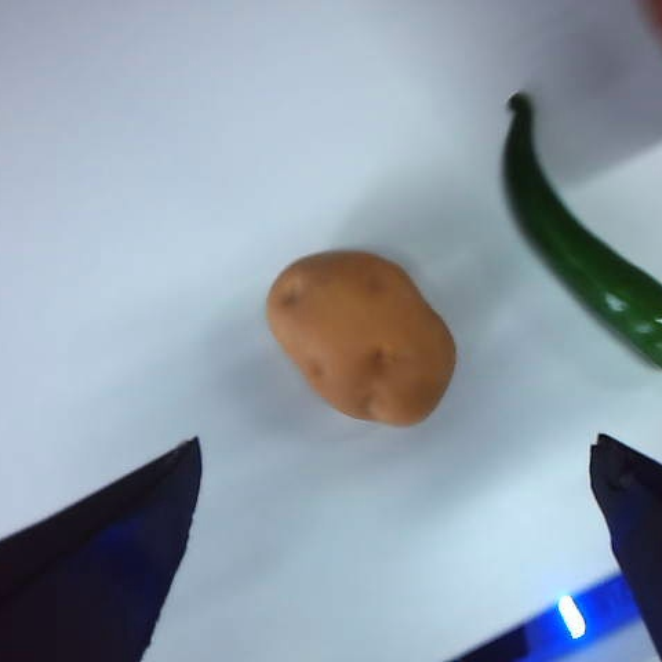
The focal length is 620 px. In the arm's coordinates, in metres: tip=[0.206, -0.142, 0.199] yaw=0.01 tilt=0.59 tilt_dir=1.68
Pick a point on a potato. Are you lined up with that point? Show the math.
Potato: pixel (362, 335)
Where the gripper would land: (424, 467)
Offset right in the image: about -0.021 m
Offset up in the image: about 0.052 m
Image right, in the arm's axes = (cos(yaw), sin(yaw)) = (cos(0.01), sin(0.01)) = (1.000, 0.010)
Image up, in the arm's axes = (-sin(yaw), cos(yaw)) = (-0.010, 1.000)
Move = offset right * image right + offset up * image up = -0.021 * (1.000, 0.010) + 0.052 * (-0.010, 1.000) = (-0.022, 0.052) m
Goal = tip + move = (0.206, -0.142) + (-0.022, 0.052) = (0.184, -0.090) m
Length of the move = sqrt((-0.022)^2 + 0.052^2) = 0.056 m
Lined up (within 0.02 m)? 0.056 >= 0.02, so no
